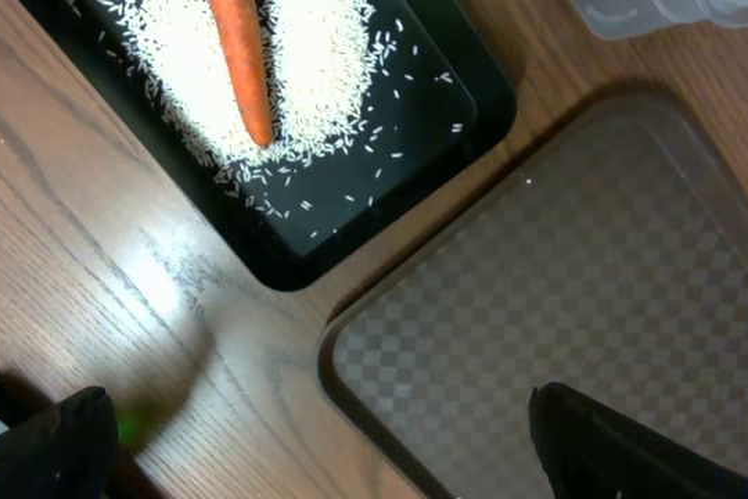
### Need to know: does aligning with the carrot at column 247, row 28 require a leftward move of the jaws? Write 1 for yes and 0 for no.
1

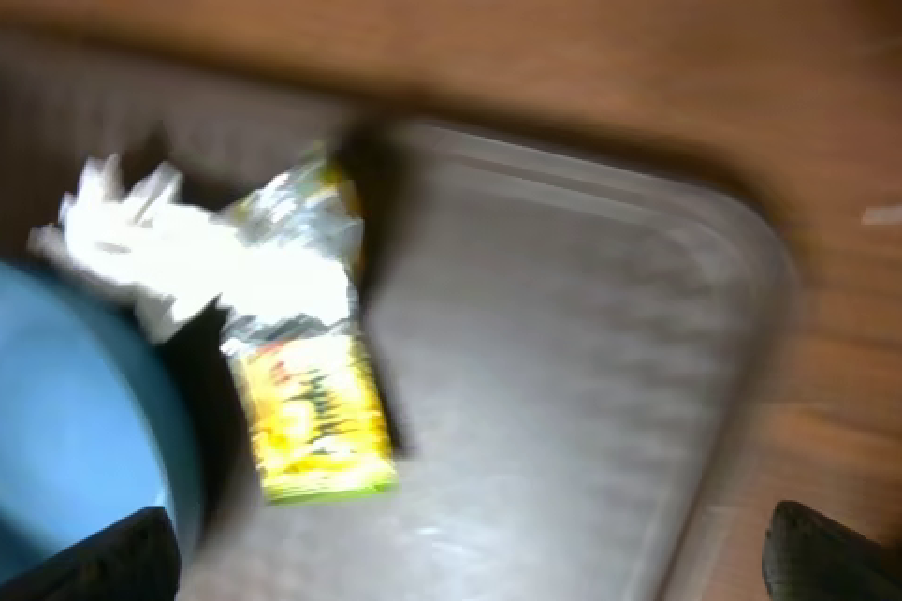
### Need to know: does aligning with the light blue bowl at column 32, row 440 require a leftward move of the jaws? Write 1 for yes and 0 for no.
1

